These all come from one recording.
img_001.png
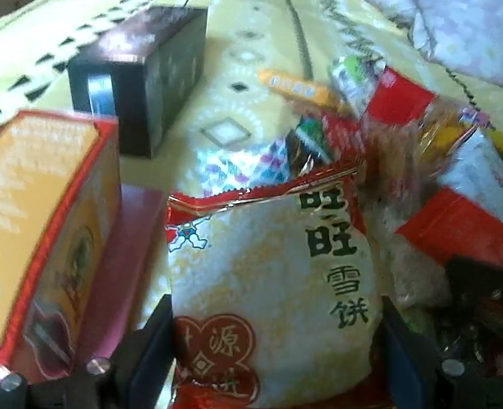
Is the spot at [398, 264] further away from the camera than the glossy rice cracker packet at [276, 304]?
Yes

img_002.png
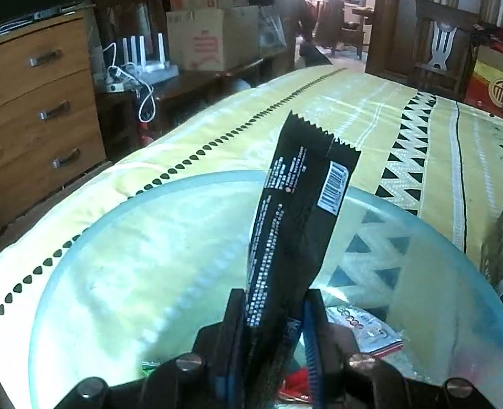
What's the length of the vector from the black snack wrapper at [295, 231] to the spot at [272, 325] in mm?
Approximately 34 mm

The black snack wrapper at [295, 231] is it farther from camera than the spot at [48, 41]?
No

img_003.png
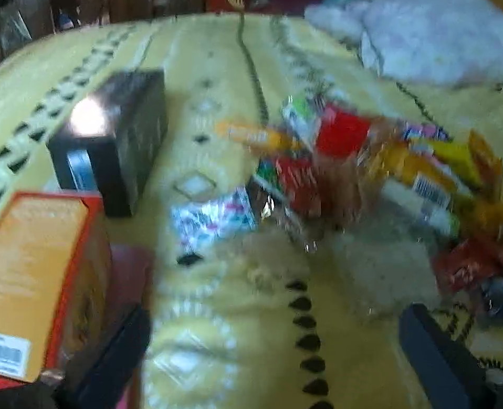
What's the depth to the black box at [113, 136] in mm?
Approximately 255 mm

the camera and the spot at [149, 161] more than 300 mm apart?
Yes

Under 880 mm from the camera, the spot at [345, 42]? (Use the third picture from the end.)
Yes

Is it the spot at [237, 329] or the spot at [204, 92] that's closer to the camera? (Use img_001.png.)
The spot at [237, 329]

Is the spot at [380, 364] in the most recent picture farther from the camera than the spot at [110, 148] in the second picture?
No

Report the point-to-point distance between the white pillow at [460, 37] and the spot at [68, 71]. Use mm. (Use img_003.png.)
Approximately 968 mm

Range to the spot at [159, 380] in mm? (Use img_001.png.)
Approximately 82 mm

